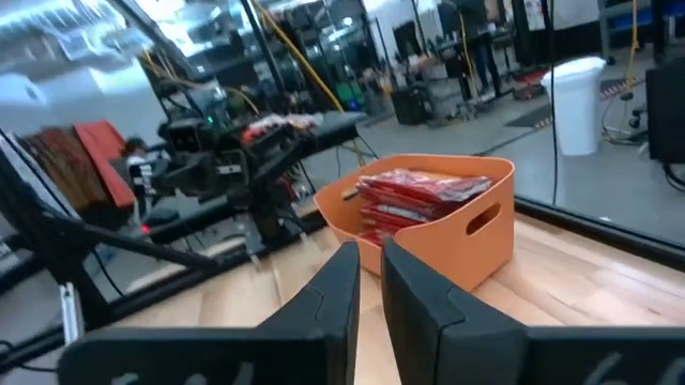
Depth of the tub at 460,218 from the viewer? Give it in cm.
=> Around 36 cm.
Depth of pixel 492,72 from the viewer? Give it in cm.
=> Around 397 cm.
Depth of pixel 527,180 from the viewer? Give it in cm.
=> Around 235 cm.
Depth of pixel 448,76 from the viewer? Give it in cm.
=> Around 423 cm.
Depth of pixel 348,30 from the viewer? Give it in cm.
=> Around 450 cm.
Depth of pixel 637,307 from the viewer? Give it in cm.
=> Around 32 cm.
